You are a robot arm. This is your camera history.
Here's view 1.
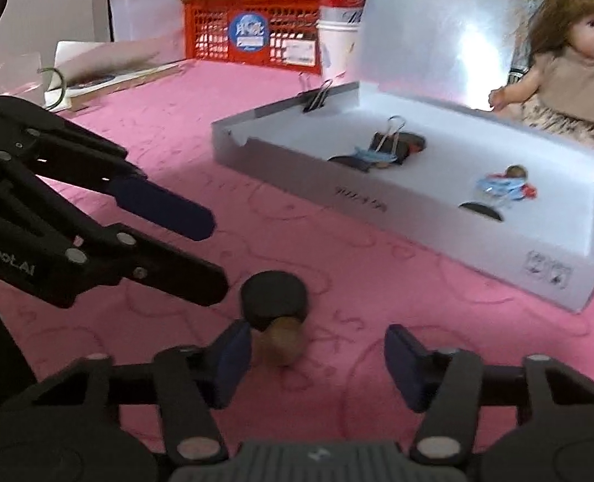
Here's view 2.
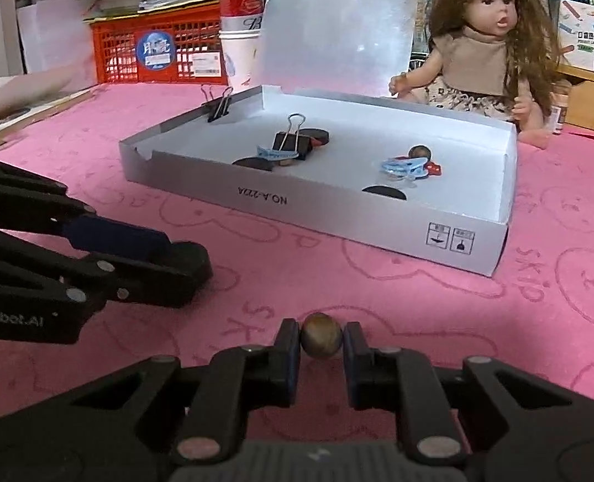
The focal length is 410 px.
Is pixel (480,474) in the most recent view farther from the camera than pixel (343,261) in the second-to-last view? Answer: No.
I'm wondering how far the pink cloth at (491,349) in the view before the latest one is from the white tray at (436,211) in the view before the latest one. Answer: 3.3 inches.
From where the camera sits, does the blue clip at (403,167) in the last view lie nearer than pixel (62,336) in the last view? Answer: No.
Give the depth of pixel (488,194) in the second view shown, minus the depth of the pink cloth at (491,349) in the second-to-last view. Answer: 4.8 inches.
